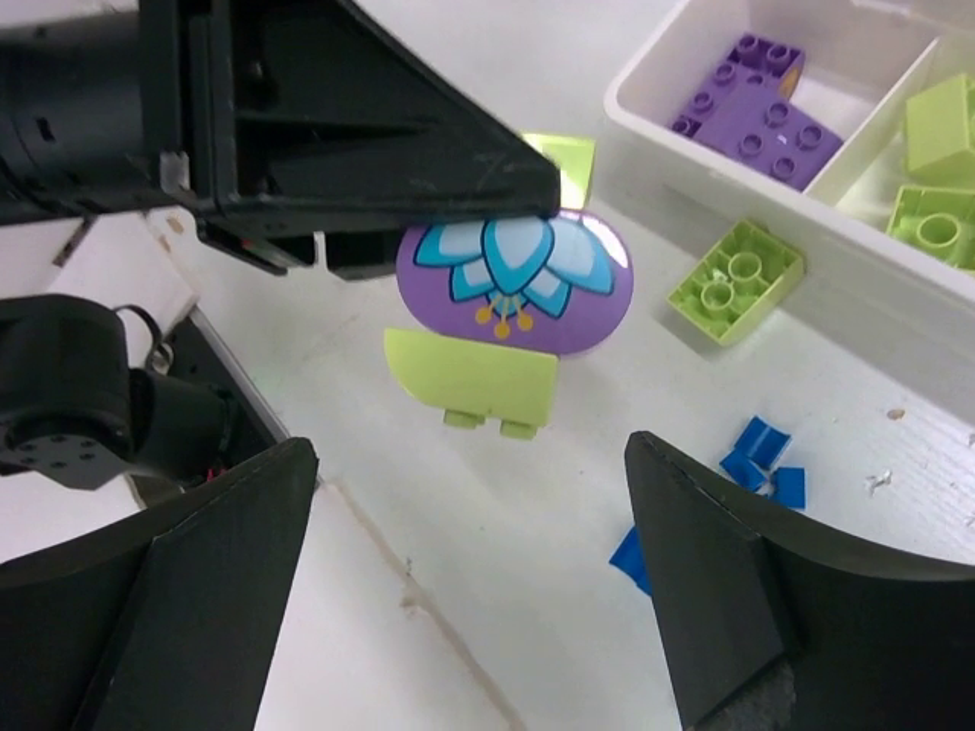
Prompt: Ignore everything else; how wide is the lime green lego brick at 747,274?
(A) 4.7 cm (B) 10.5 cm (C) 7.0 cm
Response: (A) 4.7 cm

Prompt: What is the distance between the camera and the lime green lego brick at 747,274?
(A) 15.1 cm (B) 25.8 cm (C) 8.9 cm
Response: (B) 25.8 cm

